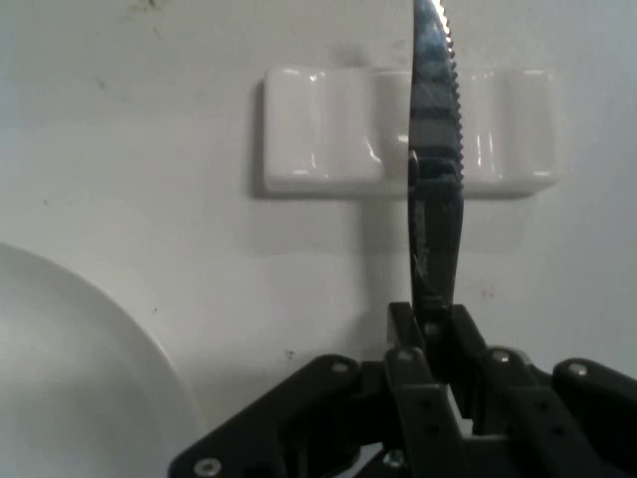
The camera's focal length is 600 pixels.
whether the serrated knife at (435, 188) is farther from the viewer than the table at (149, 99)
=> no
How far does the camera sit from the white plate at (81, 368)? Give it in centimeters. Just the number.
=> 21.0
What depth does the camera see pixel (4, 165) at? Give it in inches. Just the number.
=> 8.5
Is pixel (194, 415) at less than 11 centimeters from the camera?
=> no
